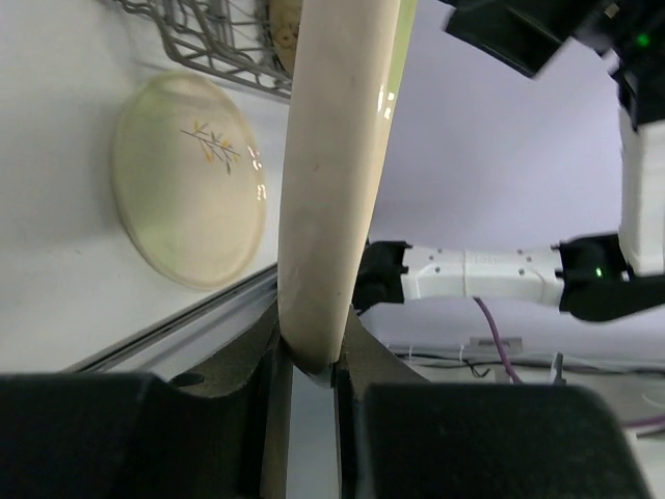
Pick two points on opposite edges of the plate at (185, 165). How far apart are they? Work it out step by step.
Physical size ≈ 20.6 cm
Edge pixels: (162, 74), (215, 289)
Size in pixels = √((215 − 162)² + (289 − 74)²) = 221 px
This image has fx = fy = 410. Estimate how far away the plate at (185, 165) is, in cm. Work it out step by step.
Depth = focal length × physical size / size in pixels = 410 × 20.6 / 221 = 38.2 cm
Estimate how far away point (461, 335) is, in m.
0.880
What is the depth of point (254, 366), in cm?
8.2
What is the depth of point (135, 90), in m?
0.341
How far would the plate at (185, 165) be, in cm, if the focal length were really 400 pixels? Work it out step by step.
Depth = focal length × physical size / size in pixels = 400 × 20.6 / 221 = 37.3 cm
